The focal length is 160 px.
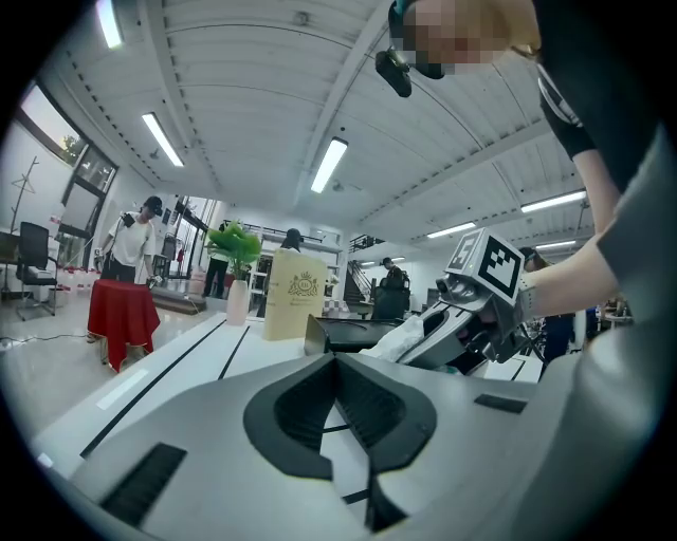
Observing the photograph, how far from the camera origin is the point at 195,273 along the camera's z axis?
5.49m

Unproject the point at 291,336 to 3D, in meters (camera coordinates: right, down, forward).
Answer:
(-0.124, 0.176, 0.389)

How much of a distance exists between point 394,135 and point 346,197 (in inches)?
72.05

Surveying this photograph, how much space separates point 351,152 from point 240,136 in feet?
5.73

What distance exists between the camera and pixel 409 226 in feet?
14.45

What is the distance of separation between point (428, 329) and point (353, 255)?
5.80 meters

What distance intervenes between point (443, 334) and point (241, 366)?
0.971 feet

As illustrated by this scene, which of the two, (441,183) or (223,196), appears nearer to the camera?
(441,183)

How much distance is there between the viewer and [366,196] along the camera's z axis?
329.3 cm

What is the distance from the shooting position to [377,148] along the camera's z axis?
1986mm

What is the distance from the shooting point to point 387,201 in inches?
132.25

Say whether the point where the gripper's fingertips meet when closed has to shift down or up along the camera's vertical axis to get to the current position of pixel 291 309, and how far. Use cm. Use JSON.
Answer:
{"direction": "down", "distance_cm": 4.9}

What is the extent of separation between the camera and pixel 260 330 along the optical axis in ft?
1.35

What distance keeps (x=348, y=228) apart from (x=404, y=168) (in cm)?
251.7

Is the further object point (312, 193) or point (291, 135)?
point (312, 193)

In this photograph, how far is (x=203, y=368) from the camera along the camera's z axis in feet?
0.57

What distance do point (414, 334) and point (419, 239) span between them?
545.7 cm

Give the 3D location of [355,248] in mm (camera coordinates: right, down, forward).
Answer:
(629, -763, 5932)

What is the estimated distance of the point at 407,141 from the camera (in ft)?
5.71

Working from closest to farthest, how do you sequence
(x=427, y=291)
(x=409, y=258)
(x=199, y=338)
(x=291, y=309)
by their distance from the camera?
(x=199, y=338), (x=291, y=309), (x=427, y=291), (x=409, y=258)

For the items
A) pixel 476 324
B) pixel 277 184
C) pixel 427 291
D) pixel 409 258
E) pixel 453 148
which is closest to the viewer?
pixel 476 324

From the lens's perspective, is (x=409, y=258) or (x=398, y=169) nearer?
(x=398, y=169)

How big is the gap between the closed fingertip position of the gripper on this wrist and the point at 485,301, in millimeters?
143

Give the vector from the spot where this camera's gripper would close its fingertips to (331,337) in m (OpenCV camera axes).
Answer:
(-0.019, 0.051, 0.122)

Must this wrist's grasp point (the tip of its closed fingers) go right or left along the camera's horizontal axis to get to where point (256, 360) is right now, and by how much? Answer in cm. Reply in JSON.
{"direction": "left", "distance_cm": 15.7}

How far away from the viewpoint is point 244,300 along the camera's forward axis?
1.346 ft

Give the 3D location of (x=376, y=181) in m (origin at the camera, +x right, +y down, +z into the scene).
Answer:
(0.696, -1.666, 2.759)
